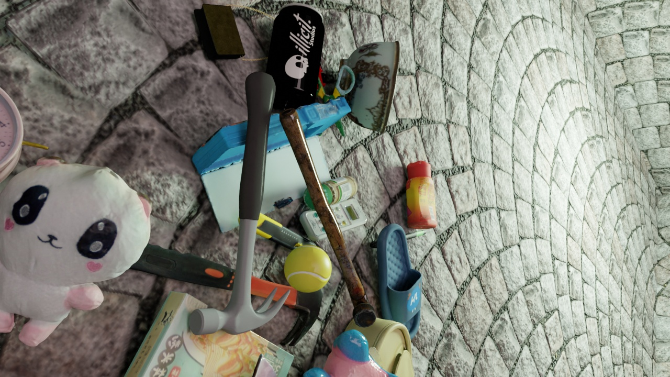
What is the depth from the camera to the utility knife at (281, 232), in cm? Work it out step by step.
Edge pixels: (259, 215), (313, 245)
Real size parallel to the image plane ≈ 8.9 cm
Size in the image = √((313 − 259)² + (245 − 215)²) = 62 px
Focal length ≈ 480 px
Depth = focal length × real size / size in the image = 480 × 8.9 / 62 = 68.9 cm
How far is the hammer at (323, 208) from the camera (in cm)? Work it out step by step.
Edge pixels: (287, 109), (368, 326)
Real size parallel to the image plane ≈ 33.1 cm
Size in the image = √((368 − 287)² + (326 − 109)²) = 232 px
Depth = focal length × real size / size in the image = 480 × 33.1 / 232 = 68.5 cm
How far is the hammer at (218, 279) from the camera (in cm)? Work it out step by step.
Edge pixels: (130, 268), (315, 320)
Real size parallel to the image plane ≈ 24.9 cm
Size in the image = √((315 − 130)² + (320 − 268)²) = 192 px
Depth = focal length × real size / size in the image = 480 × 24.9 / 192 = 62.2 cm
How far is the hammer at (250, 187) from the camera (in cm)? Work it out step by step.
Edge pixels: (268, 74), (205, 334)
Real size parallel to the image plane ≈ 32.1 cm
Size in the image = √((268 − 205)² + (334 − 74)²) = 268 px
Depth = focal length × real size / size in the image = 480 × 32.1 / 268 = 57.5 cm
